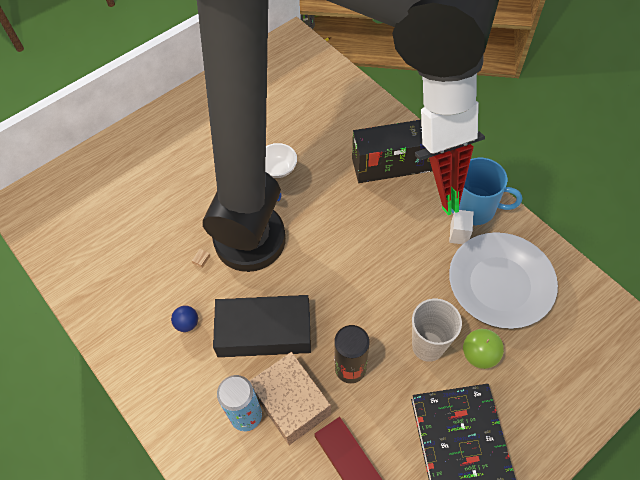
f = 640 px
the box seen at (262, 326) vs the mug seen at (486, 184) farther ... mug
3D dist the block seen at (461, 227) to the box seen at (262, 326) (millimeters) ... 399
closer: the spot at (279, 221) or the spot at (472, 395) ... spot at (472, 395)
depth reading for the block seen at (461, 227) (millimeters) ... 1149
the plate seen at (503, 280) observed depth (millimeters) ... 1146
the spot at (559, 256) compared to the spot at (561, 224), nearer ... spot at (559, 256)
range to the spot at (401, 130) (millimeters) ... 1211
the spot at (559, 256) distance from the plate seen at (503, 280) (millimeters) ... 121
